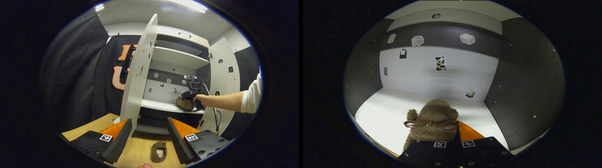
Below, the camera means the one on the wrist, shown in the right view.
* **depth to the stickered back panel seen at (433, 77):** 10.2 inches
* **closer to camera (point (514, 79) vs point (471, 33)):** point (514, 79)
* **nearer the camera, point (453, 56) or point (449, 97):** point (453, 56)
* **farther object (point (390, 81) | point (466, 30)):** point (390, 81)
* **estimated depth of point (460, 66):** 9.6 inches
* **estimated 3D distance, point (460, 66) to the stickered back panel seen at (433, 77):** 4.0 inches
